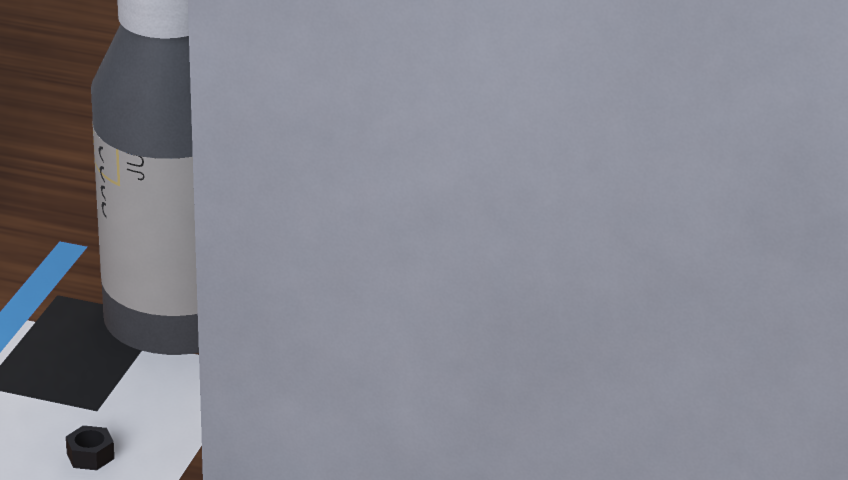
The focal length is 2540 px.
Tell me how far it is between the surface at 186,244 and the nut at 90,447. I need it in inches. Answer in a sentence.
I'd say 2.8 inches.
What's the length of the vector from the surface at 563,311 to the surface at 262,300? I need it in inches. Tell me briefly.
Estimated: 3.3 inches.
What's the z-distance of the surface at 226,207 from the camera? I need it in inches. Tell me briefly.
Looks like 25.3 inches.
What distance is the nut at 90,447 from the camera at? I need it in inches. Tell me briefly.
30.2 inches, roughly.
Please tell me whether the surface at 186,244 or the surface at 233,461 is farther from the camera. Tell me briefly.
The surface at 186,244, I'd say.
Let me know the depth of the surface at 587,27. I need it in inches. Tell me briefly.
Approximately 22.8 inches.
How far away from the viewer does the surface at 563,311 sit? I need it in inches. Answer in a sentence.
I'd say 24.4 inches.
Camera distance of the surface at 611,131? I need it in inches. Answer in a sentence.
That's 23.2 inches.
